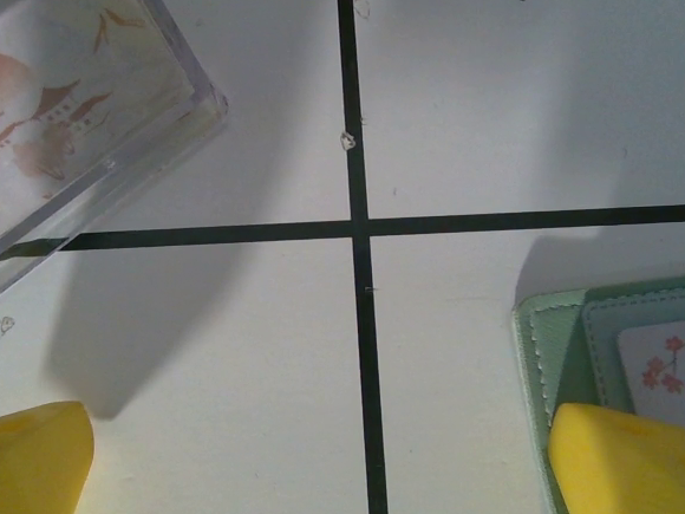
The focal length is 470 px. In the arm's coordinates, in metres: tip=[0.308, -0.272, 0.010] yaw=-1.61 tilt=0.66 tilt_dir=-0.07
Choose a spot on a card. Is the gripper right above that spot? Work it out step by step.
Card: pixel (654, 351)
Going straight down, the gripper lands at: (319, 423)
Gap right in the image ≈ 0.068 m
Gap up in the image ≈ 0.015 m
Image right, in the arm's axes = (cos(yaw), sin(yaw)) = (cos(-1.61), sin(-1.61)) = (-0.039, -0.999)
Image up, in the arm's axes = (-sin(yaw), cos(yaw)) = (0.999, -0.039)
Move = gap right × image right + gap up × image up = 0.068 × (-0.039, -0.999) + 0.015 × (0.999, -0.039) = (0.012, -0.069) m
Goal = tip + move = (0.308, -0.272) + (0.012, -0.069) = (0.320, -0.341) m
Distance to move = √(0.012² + (-0.069)²) = 0.070 m
Lined up (within 0.02 m)? 0.070 ≥ 0.02, so no
